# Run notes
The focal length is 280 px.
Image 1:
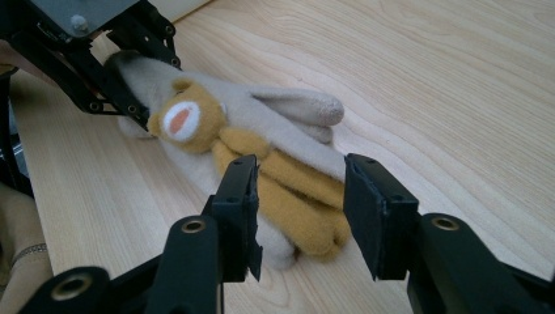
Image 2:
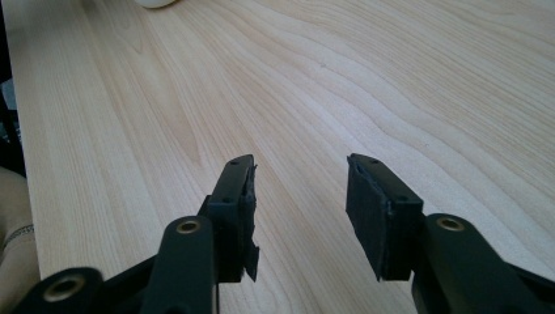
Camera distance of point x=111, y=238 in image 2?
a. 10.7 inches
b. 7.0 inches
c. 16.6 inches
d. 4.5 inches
b
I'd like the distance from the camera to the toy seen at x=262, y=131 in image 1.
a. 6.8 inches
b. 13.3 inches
a
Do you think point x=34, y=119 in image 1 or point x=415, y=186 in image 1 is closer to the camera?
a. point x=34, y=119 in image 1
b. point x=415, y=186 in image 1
b
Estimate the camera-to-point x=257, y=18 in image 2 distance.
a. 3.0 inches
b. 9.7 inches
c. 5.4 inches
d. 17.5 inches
b
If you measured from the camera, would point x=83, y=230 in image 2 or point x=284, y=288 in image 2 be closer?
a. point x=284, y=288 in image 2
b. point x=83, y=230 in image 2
a
